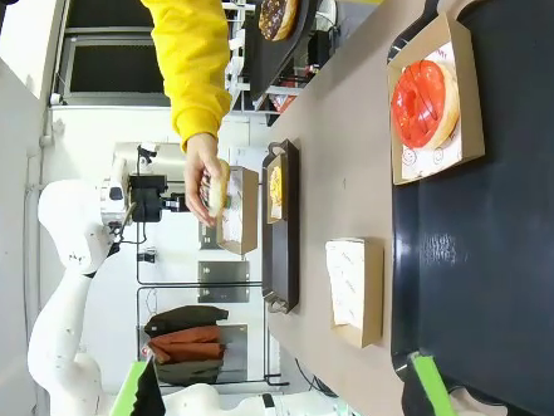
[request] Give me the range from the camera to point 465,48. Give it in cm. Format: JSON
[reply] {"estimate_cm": 38}
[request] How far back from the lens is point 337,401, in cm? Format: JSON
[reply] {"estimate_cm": 107}
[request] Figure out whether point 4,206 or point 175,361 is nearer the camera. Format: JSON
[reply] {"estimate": "point 4,206"}
